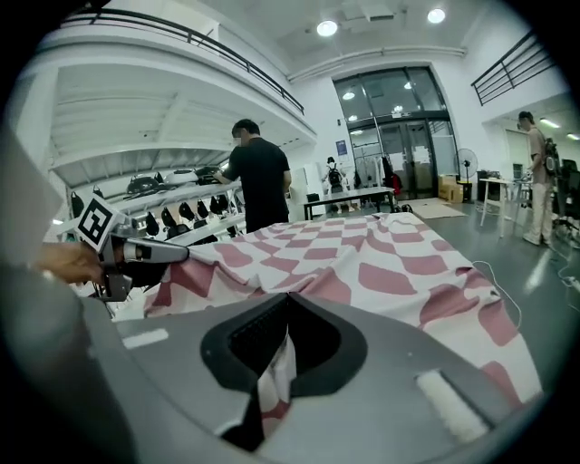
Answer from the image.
Which is the more faraway one, the spot at pixel x=302, y=153 or the spot at pixel x=313, y=127? Tell me briefly. Probably the spot at pixel x=302, y=153.
Which of the two, the spot at pixel x=236, y=108 or the spot at pixel x=343, y=130, is further from the camera? Tell me briefly. My answer is the spot at pixel x=343, y=130.
I'd like the distance from the camera to the spot at pixel x=174, y=179. Report lengths in cm. Tell me briefly. The depth is 97 cm.
Is the spot at pixel x=314, y=202 located more distant from the camera compared to the spot at pixel x=190, y=190? Return a boolean. true
What's the spatial distance between the spot at pixel x=343, y=130 and the spot at pixel x=314, y=202 in cm? Tell me briefly. Straight line: 355 cm.
